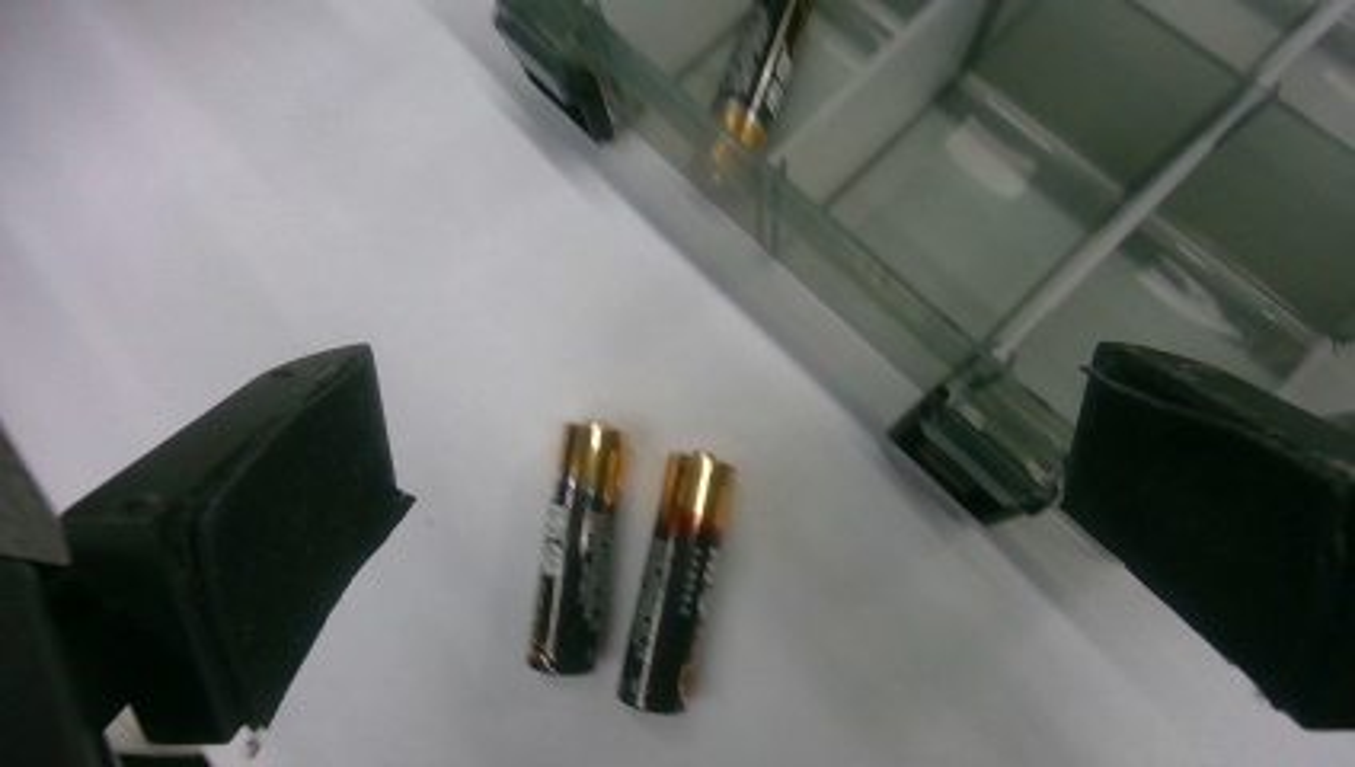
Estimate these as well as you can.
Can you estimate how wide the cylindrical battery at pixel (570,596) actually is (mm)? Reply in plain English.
Approximately 13 mm.
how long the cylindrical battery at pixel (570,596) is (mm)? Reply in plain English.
close to 48 mm
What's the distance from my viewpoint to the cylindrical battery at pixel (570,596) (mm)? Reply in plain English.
About 135 mm from the camera.
